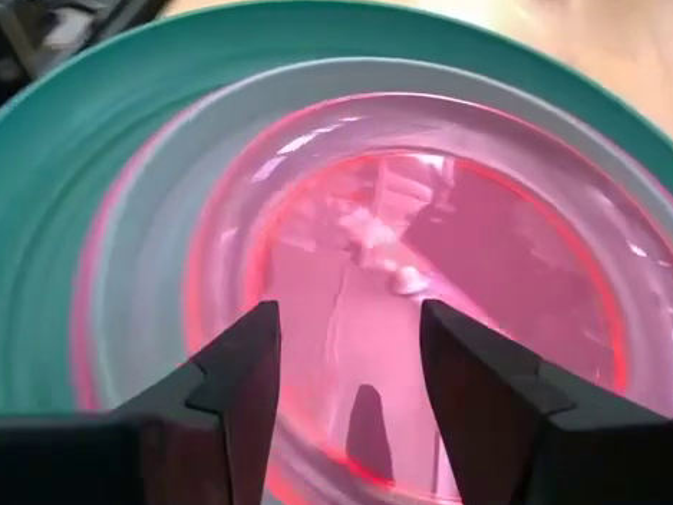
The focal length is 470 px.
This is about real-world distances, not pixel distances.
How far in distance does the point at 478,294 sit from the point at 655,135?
0.092m

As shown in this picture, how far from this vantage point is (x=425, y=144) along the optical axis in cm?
17.6

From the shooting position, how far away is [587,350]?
149mm

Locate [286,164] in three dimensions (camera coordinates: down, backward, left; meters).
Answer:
(-0.031, -0.162, 0.018)

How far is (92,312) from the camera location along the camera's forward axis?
0.120 m

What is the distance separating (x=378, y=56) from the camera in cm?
19.9

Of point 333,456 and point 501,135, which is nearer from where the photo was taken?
point 333,456

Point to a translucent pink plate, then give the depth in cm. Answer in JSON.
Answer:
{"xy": [419, 254], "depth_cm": 15.7}

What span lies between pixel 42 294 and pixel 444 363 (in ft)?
0.388

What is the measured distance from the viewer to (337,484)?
0.384 ft

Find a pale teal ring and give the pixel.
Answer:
(154, 211)

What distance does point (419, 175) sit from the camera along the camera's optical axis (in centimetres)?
17.1

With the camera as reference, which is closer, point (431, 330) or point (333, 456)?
point (431, 330)

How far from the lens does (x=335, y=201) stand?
0.528 ft

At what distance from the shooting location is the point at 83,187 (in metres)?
0.152

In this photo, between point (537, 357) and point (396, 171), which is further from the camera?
point (396, 171)

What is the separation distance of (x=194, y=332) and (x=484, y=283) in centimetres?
9.4

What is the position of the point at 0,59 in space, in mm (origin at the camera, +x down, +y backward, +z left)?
(-71, -162, 124)
